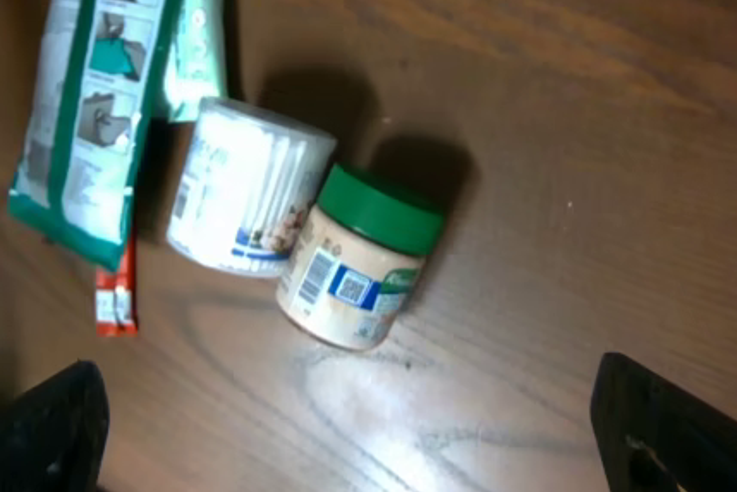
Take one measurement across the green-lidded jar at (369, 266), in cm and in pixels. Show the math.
True span ≈ 6.4 cm
Endpoints: (300, 232), (411, 288)
Span in the image = √((411 − 300)² + (288 − 232)²) = 124 px
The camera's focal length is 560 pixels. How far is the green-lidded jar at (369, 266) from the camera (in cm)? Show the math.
Depth = focal length × true span / span in the image = 560 × 6.4 / 124 = 28.9 cm
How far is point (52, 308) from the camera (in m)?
0.433
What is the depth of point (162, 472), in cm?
40.1
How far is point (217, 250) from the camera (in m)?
0.292
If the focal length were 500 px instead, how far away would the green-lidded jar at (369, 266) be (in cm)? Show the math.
Depth = focal length × true span / span in the image = 500 × 6.4 / 124 = 25.8 cm
